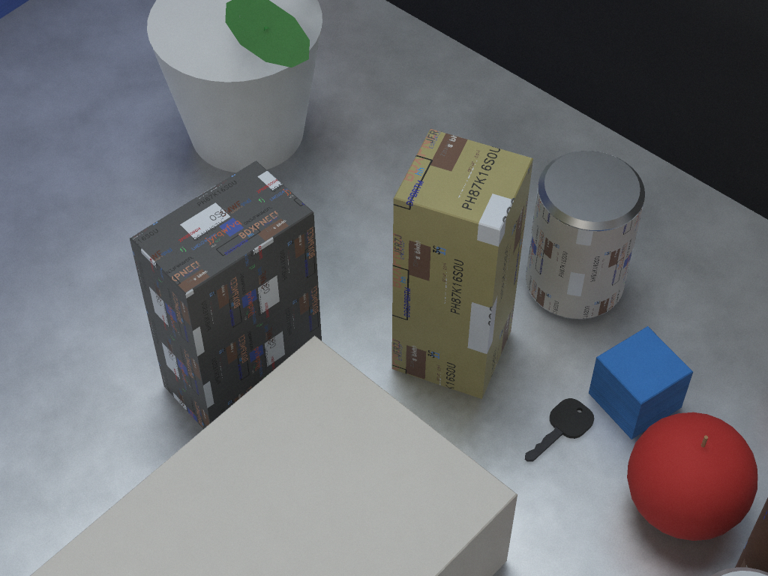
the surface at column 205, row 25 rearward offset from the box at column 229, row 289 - 0.187 metres
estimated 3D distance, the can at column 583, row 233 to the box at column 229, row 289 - 0.250 metres
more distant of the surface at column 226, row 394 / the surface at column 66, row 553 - the surface at column 226, row 394
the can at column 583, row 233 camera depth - 0.914 metres
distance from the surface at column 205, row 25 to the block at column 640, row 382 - 0.418 metres
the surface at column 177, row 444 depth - 0.931 metres
